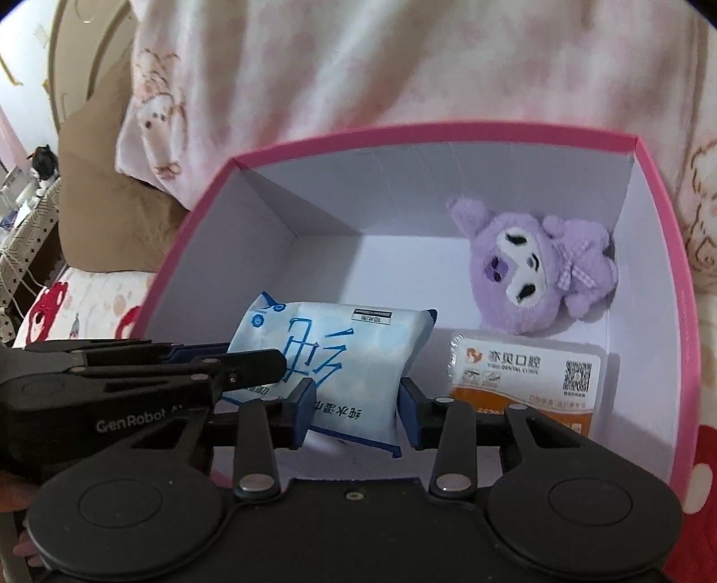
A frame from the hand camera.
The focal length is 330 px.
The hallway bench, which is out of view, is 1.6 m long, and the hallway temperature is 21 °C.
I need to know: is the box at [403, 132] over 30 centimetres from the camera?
no
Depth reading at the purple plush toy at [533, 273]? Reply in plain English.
Close to 17.5 centimetres.
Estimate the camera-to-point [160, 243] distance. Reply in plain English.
Around 32.8 centimetres.
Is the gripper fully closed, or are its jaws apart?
The gripper's jaws are apart.
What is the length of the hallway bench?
The hallway bench is 1.6 m long.
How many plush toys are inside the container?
One plush toy.
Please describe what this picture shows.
A black gripper is positioned over a white container with a pink rim, which holds a white and blue packet, a purple plush toy and a white and orange package.
